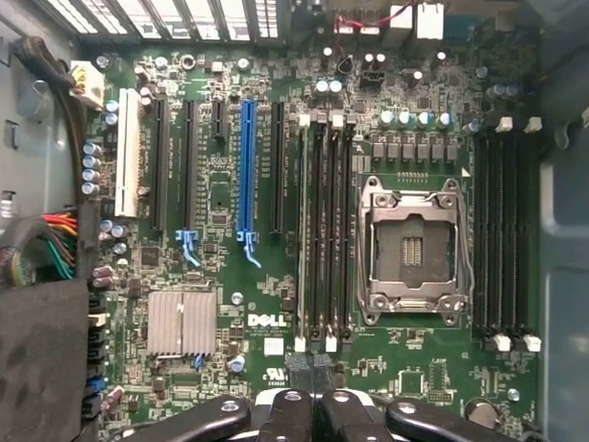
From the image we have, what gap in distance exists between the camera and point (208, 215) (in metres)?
0.265

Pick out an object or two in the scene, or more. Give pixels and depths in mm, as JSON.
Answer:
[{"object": "green motherboard", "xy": [224, 198], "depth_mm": 265}]

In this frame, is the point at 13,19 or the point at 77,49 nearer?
the point at 13,19

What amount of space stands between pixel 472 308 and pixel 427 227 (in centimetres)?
6.6

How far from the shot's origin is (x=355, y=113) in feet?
0.885

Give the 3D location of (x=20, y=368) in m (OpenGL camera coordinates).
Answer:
(-0.131, -0.070, -0.176)

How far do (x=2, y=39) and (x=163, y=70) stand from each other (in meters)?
0.094

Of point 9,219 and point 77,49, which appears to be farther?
point 77,49

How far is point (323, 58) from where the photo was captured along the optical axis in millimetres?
270

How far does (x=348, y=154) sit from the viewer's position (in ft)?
0.868

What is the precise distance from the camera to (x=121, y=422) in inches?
10.15

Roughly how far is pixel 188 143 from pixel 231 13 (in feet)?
0.280

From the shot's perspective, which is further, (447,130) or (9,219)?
(447,130)

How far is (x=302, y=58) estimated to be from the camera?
0.888 ft

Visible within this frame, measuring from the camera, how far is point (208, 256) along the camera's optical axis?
0.864 feet

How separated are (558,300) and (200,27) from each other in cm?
29.9

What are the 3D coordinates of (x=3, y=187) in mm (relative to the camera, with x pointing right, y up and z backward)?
(-157, 18, -200)

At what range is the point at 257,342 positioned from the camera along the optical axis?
0.262 m
